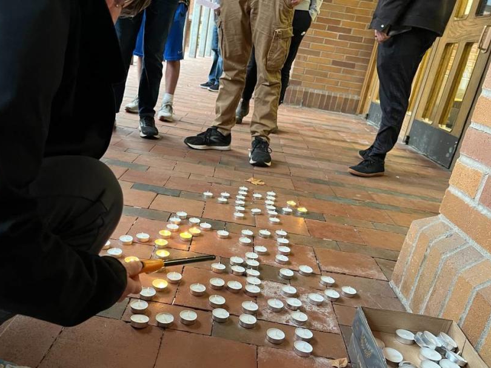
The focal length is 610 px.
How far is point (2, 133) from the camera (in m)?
1.315
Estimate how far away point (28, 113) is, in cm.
133.4
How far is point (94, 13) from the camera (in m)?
1.426
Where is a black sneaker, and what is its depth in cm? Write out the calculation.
Position in the image: (209, 140)
Edge pixels: (183, 140), (230, 140)
Size in the image = 230 - 183 = 47 px
Real size ≈ 25.1 cm
Depth = focal length · real size / size in the image = 610 · 25.1 / 47 = 325.8 cm
